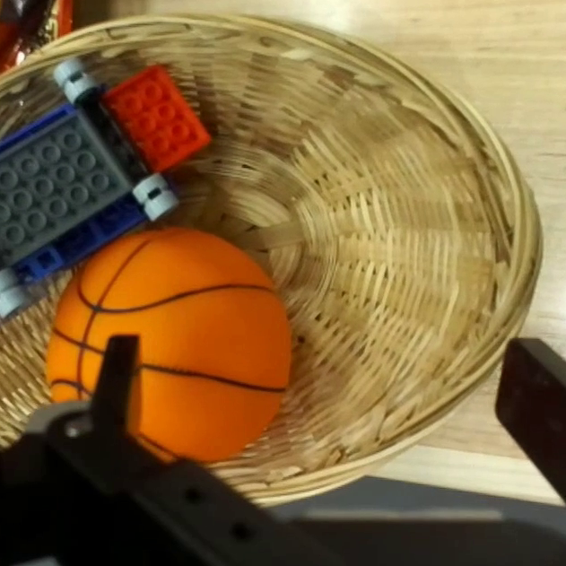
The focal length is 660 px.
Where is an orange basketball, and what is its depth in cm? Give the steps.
Pixel: (174, 289)
Edges: (67, 287), (286, 387)
Apparent span = sqrt((286 - 67)^2 + (387 - 287)^2) = 241 px
True span: about 8.0 cm
Distance from the camera = focal length * true span / apparent span = 660 * 8.0 / 241 = 21.9 cm
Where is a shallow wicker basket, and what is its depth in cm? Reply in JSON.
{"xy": [353, 178], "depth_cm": 23.7}
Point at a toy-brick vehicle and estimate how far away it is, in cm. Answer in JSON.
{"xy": [3, 214], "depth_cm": 20.8}
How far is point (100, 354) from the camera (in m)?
0.20
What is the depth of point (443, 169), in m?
0.19
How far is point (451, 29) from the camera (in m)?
0.23
